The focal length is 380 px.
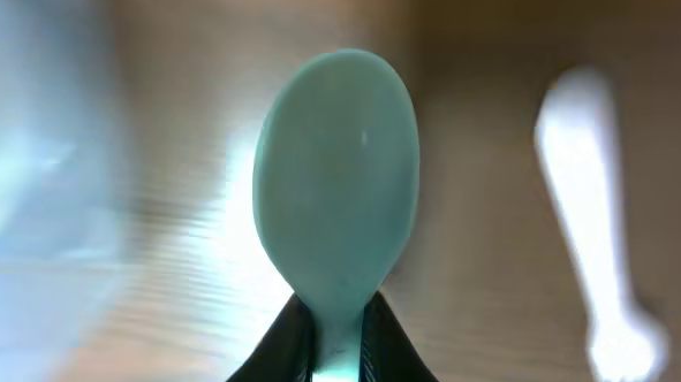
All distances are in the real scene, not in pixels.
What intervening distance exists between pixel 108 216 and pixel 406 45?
14.7cm

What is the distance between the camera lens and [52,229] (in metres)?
0.17

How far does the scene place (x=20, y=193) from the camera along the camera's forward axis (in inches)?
6.49

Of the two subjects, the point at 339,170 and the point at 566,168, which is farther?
the point at 566,168

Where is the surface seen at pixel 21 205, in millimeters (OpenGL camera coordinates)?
(-147, -7, -168)

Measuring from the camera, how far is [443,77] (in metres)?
0.13

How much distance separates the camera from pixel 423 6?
12.2 centimetres

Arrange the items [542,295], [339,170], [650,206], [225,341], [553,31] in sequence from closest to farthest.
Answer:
[339,170] → [553,31] → [650,206] → [542,295] → [225,341]

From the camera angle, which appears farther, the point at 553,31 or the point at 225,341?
the point at 225,341

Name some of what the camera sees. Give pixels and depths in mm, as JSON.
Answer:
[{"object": "pale teal plastic spoon", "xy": [337, 198], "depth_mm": 78}, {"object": "white plastic fork", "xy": [596, 232], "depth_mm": 151}]

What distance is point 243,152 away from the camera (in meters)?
0.15

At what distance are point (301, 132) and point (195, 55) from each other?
0.08 metres

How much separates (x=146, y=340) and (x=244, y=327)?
0.188ft

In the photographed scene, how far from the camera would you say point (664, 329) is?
0.557ft

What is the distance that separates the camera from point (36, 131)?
151mm

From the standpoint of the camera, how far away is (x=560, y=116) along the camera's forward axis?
13.3 centimetres

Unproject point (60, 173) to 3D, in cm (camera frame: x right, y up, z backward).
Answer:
(-12.2, 0.8, -15.9)

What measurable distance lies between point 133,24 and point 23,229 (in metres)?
0.12
